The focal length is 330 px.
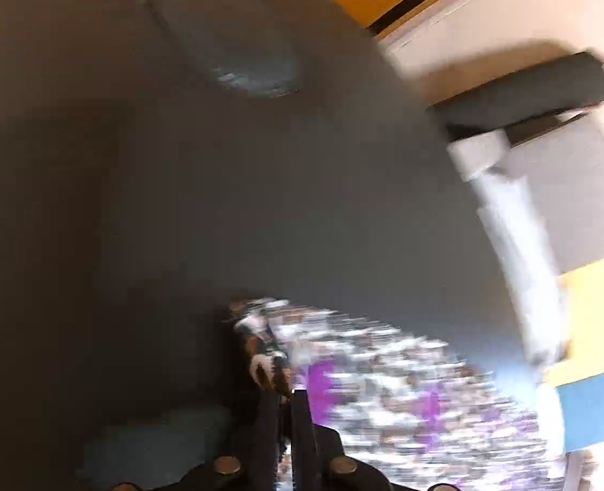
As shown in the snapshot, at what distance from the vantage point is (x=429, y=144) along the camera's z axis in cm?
39.8

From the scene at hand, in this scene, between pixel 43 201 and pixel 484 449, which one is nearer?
pixel 43 201

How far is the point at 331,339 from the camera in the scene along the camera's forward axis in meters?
0.19

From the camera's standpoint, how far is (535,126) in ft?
2.30

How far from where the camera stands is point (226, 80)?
0.732 feet

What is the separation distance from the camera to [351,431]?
170mm

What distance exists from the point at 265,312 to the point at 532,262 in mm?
724

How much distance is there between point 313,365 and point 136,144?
15.9cm

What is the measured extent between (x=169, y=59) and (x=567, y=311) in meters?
1.01

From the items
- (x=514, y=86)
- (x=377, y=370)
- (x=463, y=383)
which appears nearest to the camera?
(x=377, y=370)

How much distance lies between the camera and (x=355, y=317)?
0.21 metres

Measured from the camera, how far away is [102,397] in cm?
11.0

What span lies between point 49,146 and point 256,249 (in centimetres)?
13.1

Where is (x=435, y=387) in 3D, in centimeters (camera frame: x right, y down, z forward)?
(11.0, 11.0, 23.8)

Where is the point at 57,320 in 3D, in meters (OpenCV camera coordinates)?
(-0.102, 0.027, 0.110)

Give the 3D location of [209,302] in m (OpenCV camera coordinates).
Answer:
(-0.045, 0.027, 0.157)

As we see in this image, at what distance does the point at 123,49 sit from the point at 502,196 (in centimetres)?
71.0

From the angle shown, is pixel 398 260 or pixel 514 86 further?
pixel 514 86

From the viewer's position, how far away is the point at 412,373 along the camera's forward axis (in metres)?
0.23

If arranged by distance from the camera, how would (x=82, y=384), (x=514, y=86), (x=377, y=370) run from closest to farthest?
(x=82, y=384) → (x=377, y=370) → (x=514, y=86)

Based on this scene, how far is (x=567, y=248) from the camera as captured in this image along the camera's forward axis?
0.70 meters

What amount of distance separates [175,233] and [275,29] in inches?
10.28

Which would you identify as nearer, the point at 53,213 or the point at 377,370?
the point at 53,213
